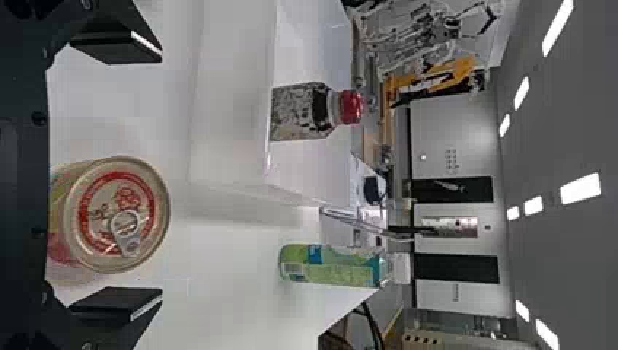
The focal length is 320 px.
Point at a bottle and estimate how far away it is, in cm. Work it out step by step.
Pixel: (312, 108)
Endpoints: (316, 82), (316, 137)
Span in pixels = 137 - 82 = 55 px
Physical span ~ 6.2 cm
Depth = focal length * physical span / span in pixels = 320 * 6.2 / 55 = 36.1 cm
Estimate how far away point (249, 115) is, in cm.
27.7
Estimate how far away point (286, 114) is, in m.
0.357
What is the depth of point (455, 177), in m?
8.146
